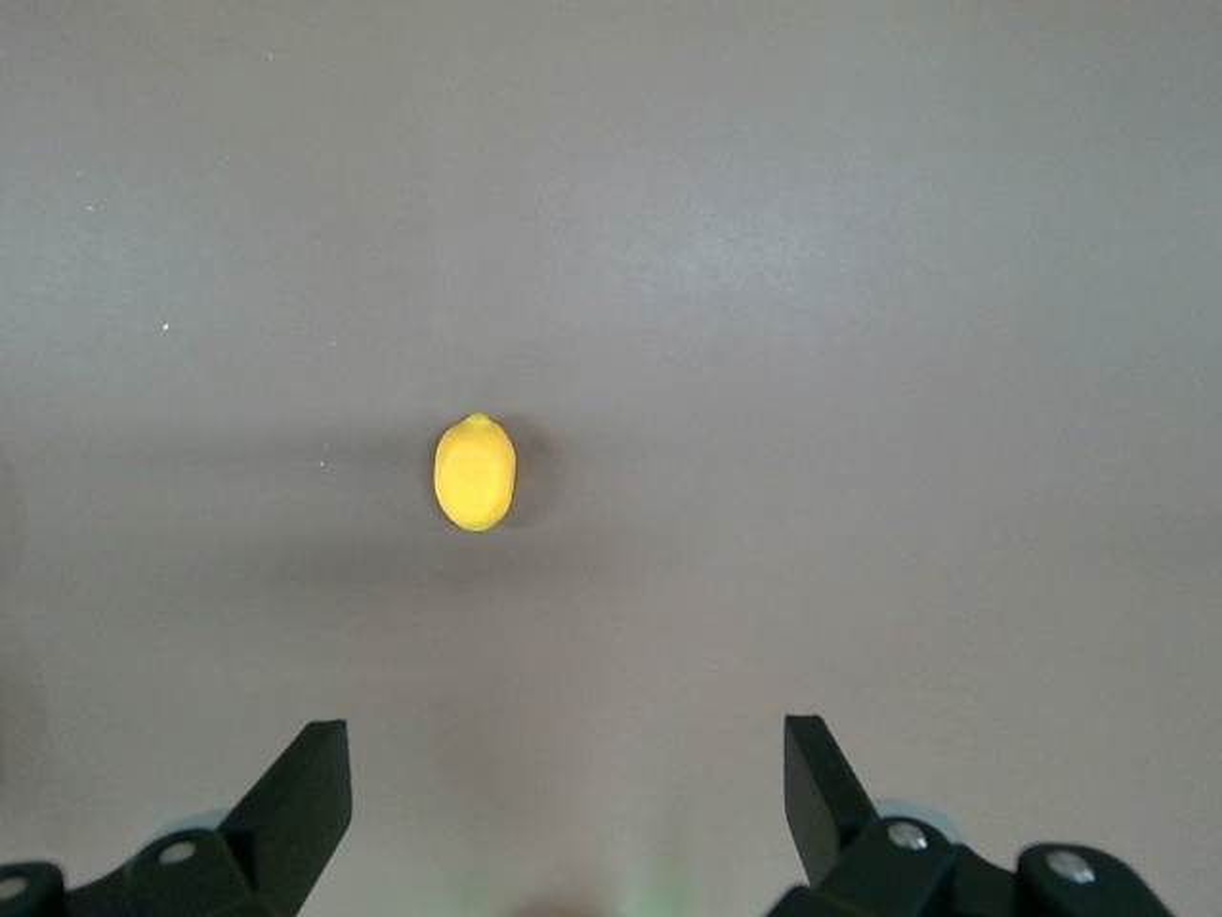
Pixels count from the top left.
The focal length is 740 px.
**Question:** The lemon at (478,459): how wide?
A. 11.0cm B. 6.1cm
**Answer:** B

